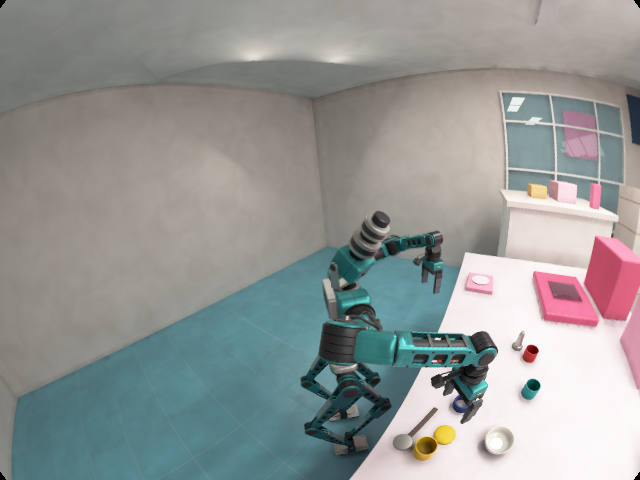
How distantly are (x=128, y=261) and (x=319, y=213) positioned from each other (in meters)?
3.44

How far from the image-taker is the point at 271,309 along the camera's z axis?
2.83 metres

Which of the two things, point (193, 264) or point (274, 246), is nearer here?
point (193, 264)

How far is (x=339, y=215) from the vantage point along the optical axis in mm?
4499

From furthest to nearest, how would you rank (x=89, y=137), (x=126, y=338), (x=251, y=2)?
(x=126, y=338) → (x=89, y=137) → (x=251, y=2)

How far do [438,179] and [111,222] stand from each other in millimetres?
4267

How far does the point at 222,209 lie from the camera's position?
3.02 m

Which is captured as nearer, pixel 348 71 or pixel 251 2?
pixel 251 2

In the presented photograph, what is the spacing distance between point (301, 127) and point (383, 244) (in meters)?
3.56

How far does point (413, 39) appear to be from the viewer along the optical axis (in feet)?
5.76

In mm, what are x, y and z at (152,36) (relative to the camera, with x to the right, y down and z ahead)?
(-1378, -1674, 1085)

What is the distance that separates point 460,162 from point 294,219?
2.85 meters

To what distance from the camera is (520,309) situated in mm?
934

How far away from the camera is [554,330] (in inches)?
27.56

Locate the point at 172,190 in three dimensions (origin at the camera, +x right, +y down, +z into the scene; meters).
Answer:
(-1.762, -0.591, 2.428)

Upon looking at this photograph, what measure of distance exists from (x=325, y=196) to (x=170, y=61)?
11.575 feet

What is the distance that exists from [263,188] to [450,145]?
2865mm

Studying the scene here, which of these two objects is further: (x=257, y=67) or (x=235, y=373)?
(x=257, y=67)

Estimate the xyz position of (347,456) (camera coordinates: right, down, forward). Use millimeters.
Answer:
(170, 1338, 1035)

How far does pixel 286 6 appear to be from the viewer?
47.69 inches

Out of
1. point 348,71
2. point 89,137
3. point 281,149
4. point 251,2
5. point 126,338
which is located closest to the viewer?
point 251,2

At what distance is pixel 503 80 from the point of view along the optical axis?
6.629 feet

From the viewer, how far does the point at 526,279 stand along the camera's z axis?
118.0cm
